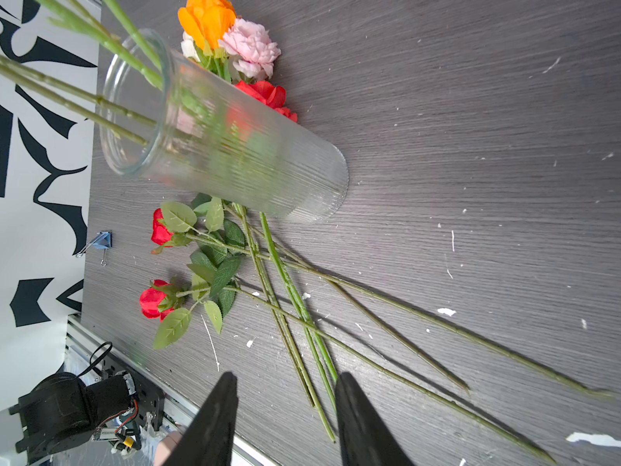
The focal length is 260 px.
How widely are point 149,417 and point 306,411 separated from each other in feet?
0.97

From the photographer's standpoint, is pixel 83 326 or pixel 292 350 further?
pixel 83 326

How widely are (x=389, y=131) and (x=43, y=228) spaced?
2.472 ft

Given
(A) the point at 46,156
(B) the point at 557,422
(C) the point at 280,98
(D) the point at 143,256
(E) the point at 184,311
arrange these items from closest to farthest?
1. (B) the point at 557,422
2. (C) the point at 280,98
3. (E) the point at 184,311
4. (D) the point at 143,256
5. (A) the point at 46,156

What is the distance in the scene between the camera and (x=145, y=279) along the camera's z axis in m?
0.45

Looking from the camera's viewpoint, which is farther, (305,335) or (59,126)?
(59,126)

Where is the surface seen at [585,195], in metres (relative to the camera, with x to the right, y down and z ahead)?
(0.191, -0.024, 0.199)

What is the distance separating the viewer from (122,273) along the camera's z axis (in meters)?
0.49

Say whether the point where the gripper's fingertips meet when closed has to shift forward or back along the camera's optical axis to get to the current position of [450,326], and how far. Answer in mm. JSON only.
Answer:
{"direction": "forward", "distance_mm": 134}

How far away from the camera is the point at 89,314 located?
21.51 inches

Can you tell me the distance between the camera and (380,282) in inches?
10.21

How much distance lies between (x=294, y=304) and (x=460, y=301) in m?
0.16

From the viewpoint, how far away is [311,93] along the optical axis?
304mm

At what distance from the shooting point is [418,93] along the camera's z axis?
0.25 meters

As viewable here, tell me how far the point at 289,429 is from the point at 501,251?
0.28m

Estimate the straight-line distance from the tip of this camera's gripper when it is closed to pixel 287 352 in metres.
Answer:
0.23

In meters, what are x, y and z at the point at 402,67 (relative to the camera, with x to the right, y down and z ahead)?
(0.086, -0.148, 0.258)

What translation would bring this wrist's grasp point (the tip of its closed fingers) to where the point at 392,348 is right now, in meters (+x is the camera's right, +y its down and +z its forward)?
(0.085, 0.052, 0.159)

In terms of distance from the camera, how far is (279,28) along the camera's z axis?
0.33m

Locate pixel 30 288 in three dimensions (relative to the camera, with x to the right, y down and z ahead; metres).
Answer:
(-0.637, 0.118, 0.536)

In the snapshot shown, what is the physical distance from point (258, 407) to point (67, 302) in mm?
609

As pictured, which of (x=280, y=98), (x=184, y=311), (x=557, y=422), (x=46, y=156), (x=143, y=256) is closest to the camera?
(x=557, y=422)

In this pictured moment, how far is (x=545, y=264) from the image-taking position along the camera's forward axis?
0.21m

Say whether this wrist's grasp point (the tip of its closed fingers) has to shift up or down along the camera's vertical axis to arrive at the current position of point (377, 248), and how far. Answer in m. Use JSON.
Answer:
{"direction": "up", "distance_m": 0.036}

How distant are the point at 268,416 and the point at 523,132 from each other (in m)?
0.37

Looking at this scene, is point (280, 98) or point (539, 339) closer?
point (539, 339)

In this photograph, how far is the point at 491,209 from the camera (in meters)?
0.22
